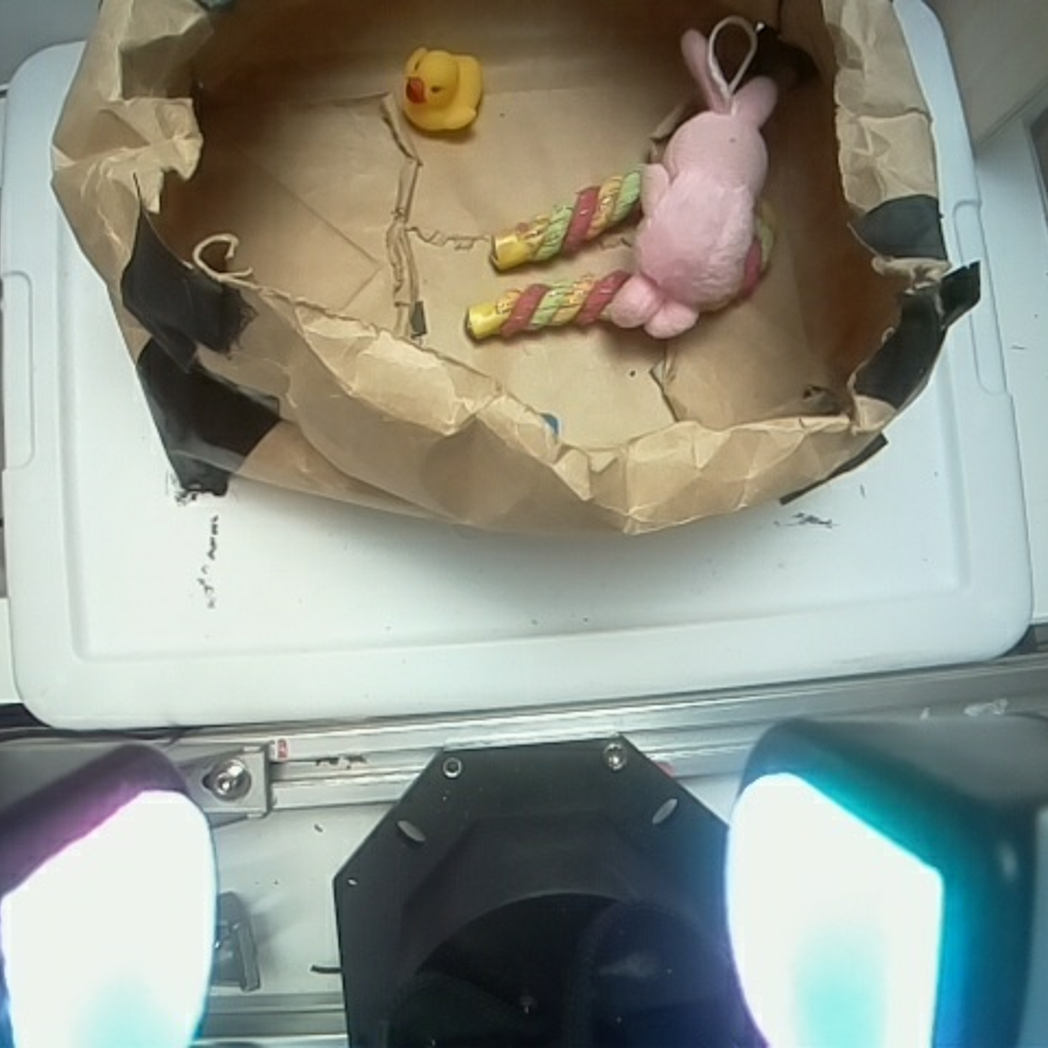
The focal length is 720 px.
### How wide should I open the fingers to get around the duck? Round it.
3 centimeters.

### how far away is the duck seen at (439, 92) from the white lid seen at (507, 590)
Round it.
21 centimeters.

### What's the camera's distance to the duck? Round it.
29 centimeters.

